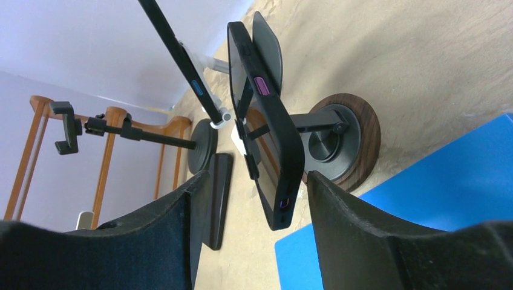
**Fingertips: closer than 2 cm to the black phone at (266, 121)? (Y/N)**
N

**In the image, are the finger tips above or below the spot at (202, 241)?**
above

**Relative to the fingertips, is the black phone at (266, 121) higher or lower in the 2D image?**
higher

